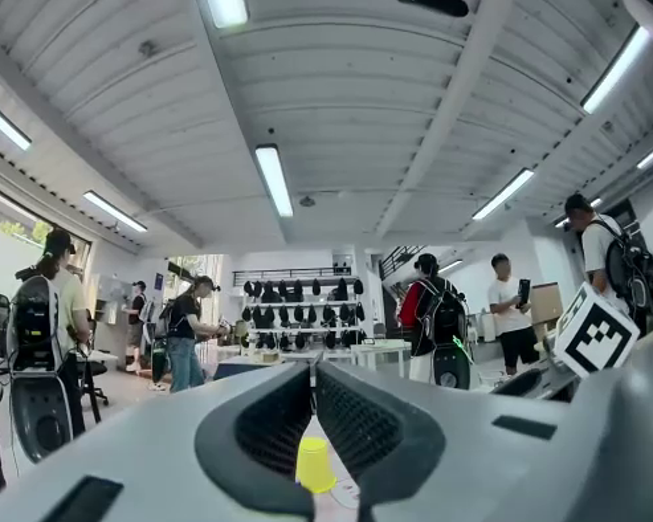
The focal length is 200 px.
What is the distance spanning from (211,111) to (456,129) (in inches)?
98.01

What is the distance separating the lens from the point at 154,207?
2.508 metres

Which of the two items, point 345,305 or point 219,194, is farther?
point 345,305

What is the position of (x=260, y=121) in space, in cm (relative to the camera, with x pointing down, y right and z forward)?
(-135.4, -61.6, 164.4)

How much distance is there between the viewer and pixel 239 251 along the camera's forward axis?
3.949 meters

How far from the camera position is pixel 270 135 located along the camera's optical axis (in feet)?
5.992

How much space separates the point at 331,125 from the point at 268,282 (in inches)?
97.48

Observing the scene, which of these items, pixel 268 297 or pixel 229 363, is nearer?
pixel 229 363

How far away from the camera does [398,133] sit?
1.885m

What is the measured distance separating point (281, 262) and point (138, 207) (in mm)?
3690

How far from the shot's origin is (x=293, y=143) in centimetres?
196.2

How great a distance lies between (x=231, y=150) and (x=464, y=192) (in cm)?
342.2

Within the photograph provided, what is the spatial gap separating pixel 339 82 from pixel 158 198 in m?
2.918

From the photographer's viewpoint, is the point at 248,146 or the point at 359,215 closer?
the point at 248,146

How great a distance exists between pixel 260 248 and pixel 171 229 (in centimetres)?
174.2

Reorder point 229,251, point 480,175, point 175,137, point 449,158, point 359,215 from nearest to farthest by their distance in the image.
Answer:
point 175,137
point 449,158
point 480,175
point 359,215
point 229,251

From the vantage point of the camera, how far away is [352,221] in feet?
12.162

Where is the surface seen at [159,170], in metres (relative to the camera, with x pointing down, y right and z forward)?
(-1.171, -2.082, 1.929)

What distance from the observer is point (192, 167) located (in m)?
2.030

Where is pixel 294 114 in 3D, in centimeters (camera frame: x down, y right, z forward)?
(-137.7, -27.8, 162.7)

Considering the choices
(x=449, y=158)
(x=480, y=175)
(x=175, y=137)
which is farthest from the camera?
(x=480, y=175)

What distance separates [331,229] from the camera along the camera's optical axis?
395.5 centimetres

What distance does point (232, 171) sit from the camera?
2.224 m
